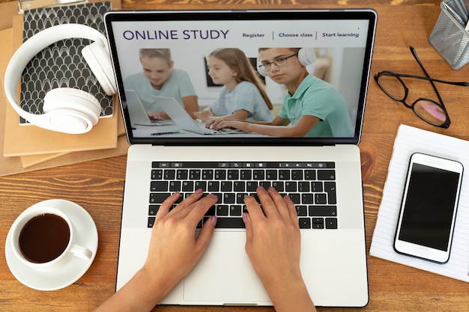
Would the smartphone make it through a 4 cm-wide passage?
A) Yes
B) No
B) No

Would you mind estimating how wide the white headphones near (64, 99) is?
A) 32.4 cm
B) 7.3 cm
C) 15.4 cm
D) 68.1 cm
C) 15.4 cm

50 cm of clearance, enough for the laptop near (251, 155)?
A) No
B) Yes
B) Yes

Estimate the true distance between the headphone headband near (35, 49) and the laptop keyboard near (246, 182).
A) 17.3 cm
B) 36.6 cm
B) 36.6 cm

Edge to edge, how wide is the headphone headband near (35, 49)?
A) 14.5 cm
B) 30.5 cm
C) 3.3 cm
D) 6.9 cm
A) 14.5 cm

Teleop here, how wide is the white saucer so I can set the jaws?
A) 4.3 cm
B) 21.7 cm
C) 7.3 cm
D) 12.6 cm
D) 12.6 cm

